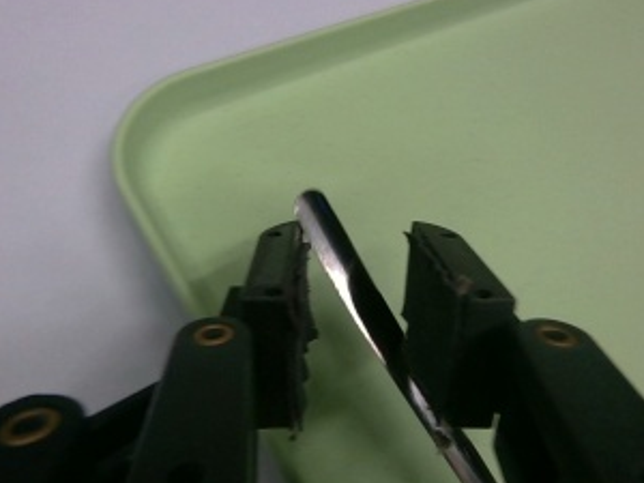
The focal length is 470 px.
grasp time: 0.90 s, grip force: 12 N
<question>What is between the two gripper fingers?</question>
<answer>A long, shiny metal object</answer>
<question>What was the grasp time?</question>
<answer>0.90 s</answer>
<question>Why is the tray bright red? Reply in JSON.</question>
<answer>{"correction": "The tray is not red; it is light green."}</answer>
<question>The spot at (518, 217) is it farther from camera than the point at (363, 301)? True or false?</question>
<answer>true</answer>
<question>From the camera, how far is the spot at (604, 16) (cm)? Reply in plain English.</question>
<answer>It's about 22.0 cm away.</answer>
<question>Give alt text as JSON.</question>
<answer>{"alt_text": "A dark two-fingered gripper around a shiny metal utensil-like object over a light green tray on a pale surface."}</answer>
